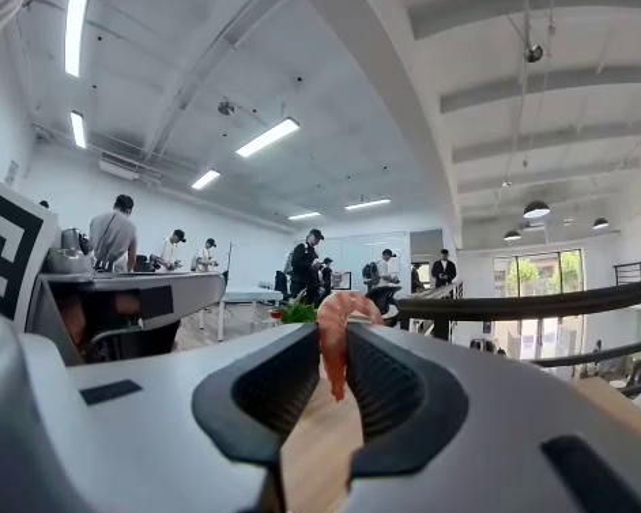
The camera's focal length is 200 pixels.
In camera coordinates, the spot at pixel [306, 218] has a depth of 6.97 meters.
The spot at pixel [202, 79] lies at roughly 2.02 meters from the camera.
The spot at pixel [215, 285] is at a depth of 0.16 meters.
Relative to the camera, the spot at pixel [464, 180] is deeper than the spot at pixel [457, 119] by 1.81 meters.
The vector from the spot at pixel [464, 180] to the spot at pixel [202, 132] has a length of 6.52 meters.
The spot at pixel [155, 291] is at a depth of 0.11 meters.
Measured in 3D, the distance from the spot at pixel [155, 291] to the spot at pixel [215, 285] is 0.05 meters.
Measured point to point, the spot at pixel [202, 79] and the spot at pixel [306, 218] are 5.22 meters apart.
